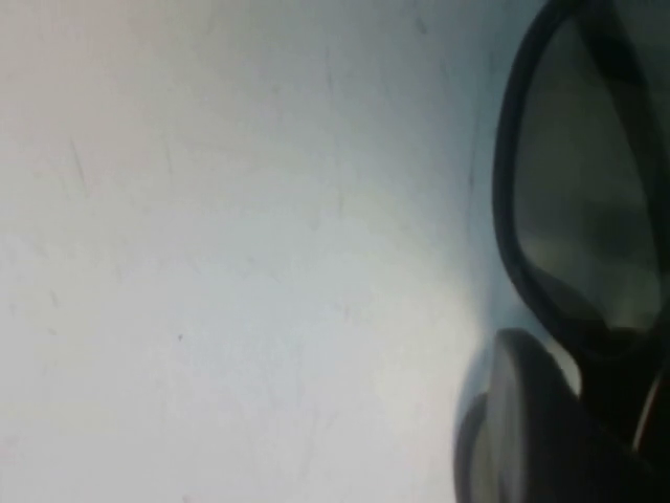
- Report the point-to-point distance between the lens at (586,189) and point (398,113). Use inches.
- Around 1.4 in
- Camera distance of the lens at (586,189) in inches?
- Around 4.4 in
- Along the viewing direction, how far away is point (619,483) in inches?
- Around 2.7 in
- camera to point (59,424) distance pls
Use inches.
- Around 6.0 in
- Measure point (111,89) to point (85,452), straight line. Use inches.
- Around 3.4 in
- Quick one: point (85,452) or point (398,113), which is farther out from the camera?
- Point (85,452)
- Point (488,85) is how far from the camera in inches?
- Around 4.3 in
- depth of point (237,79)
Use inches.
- Around 4.6 in
